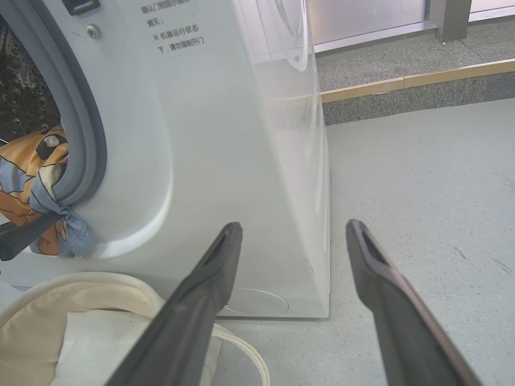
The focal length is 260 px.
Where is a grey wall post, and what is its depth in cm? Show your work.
Location: (443, 19)
Endpoints: (429, 20), (468, 20)
Size in pixels = 468 - 429 = 39 px
Real size: about 12.6 cm
Depth = focal length * real size / size in pixels = 260 * 12.6 / 39 = 84.0 cm
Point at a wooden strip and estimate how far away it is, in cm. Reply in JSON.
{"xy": [410, 80], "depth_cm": 79.5}
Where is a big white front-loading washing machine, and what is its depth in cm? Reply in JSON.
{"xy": [181, 79], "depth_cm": 16.3}
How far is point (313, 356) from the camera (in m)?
0.412
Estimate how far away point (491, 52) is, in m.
0.783
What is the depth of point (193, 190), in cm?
23.4
